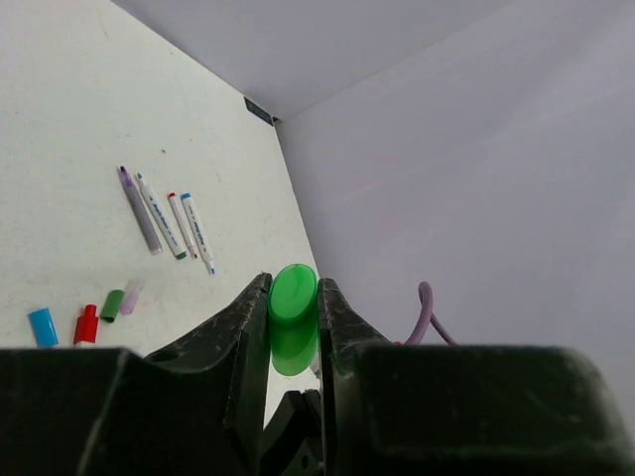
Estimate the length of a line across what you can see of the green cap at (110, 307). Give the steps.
Actual span ≈ 3.2 cm
Edges: (105, 320), (119, 289)
Apparent span = √((119 − 105)² + (320 − 289)²) = 34 px
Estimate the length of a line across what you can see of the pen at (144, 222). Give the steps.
Actual span ≈ 10.5 cm
Edges: (121, 166), (158, 253)
Apparent span = √((158 − 121)² + (253 − 166)²) = 95 px
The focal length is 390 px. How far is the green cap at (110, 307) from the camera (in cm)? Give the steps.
Depth = focal length × actual span ÷ apparent span = 390 × 3.2 ÷ 34 = 36.7 cm
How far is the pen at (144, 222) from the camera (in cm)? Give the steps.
Depth = focal length × actual span ÷ apparent span = 390 × 10.5 ÷ 95 = 43.1 cm
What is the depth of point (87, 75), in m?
0.441
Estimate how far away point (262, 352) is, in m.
0.078
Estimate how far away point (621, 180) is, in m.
0.669
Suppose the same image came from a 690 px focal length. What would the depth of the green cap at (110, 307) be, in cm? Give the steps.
Depth = focal length × actual span ÷ apparent span = 690 × 3.2 ÷ 34 = 64.9 cm
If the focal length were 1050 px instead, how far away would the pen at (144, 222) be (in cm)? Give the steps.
Depth = focal length × actual span ÷ apparent span = 1050 × 10.5 ÷ 95 = 116.1 cm
